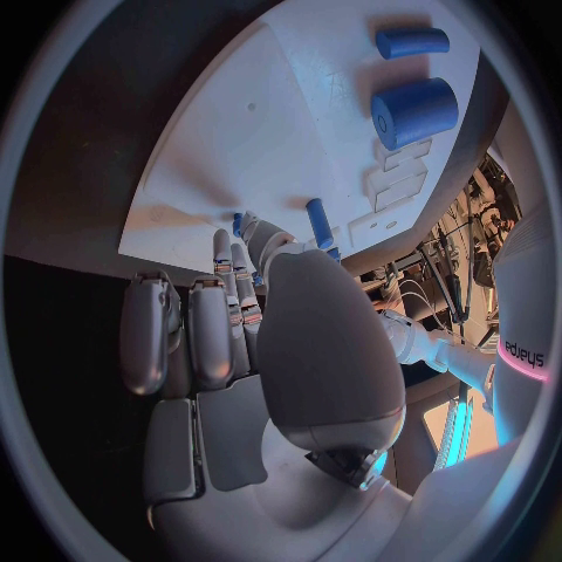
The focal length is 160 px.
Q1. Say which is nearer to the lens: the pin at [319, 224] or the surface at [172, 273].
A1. pin at [319, 224]

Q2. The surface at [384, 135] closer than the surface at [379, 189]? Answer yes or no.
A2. Yes

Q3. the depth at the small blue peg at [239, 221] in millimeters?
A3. 132

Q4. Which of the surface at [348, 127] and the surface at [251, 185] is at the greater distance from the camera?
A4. surface at [251, 185]

